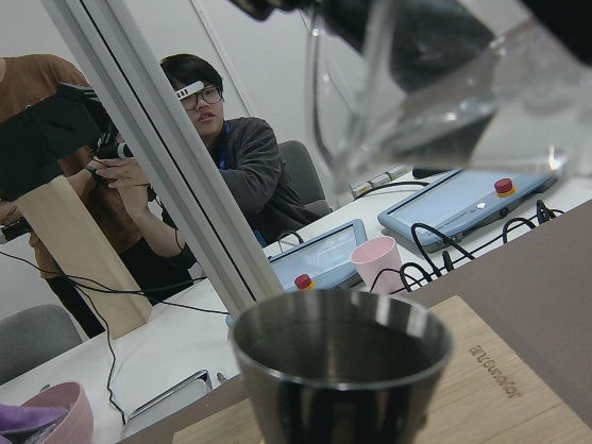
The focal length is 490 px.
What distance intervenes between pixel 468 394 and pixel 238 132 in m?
1.077

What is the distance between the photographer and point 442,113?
16.7 cm

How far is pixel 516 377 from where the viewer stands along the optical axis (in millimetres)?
376

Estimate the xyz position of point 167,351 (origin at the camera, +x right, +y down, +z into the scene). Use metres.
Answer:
(-0.261, 0.262, 0.998)

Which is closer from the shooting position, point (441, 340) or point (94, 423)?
point (441, 340)

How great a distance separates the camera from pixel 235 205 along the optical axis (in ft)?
1.625

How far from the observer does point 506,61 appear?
147 millimetres

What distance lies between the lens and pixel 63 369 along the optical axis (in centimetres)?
117.3

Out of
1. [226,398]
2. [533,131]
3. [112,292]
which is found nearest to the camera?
[533,131]

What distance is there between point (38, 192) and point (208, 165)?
0.759 meters

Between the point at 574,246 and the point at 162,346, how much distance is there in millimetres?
799

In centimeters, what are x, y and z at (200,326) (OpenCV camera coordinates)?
(-20.0, 21.9, 102.9)

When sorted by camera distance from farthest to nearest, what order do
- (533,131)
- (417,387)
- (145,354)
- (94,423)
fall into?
(145,354) > (94,423) > (417,387) > (533,131)

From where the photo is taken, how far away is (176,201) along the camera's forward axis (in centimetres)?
48.5

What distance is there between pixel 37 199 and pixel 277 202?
1.968 ft

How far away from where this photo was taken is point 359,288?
83.8cm

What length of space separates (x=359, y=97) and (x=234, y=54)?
223.8 centimetres

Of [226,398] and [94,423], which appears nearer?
[226,398]

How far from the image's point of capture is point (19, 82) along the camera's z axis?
5.001 ft

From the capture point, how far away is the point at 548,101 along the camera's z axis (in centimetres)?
15.2

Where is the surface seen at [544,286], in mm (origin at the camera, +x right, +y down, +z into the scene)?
(240, 62, 479)

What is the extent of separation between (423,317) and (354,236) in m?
0.704

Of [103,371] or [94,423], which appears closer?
[94,423]
